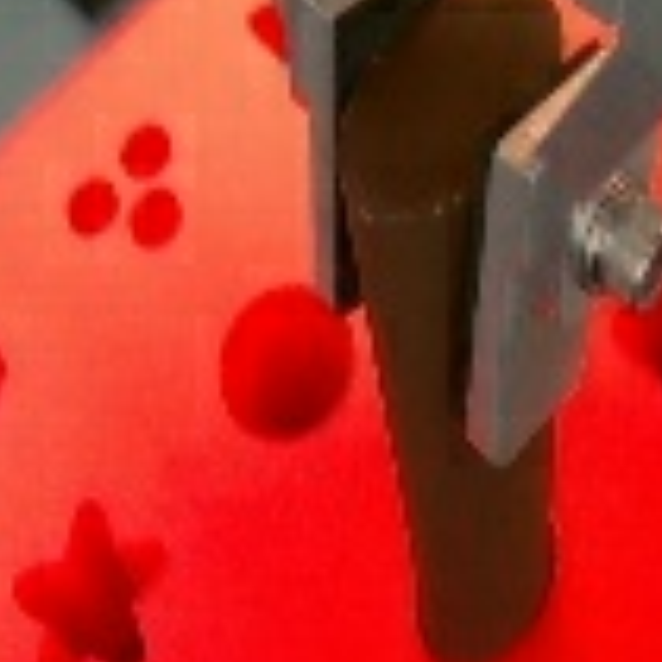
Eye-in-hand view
[INFO] estimated depth of the spot at pixel <280, 406>: 28.4 centimetres
[INFO] lens-to-spot at pixel <545, 387> distance: 13.3 centimetres
[INFO] lens-to-spot at pixel <242, 614> distance: 22.6 centimetres
[INFO] range to the spot at pixel <280, 564>: 23.0 centimetres
[INFO] the spot at pixel <482, 280> distance from lens: 12.4 centimetres
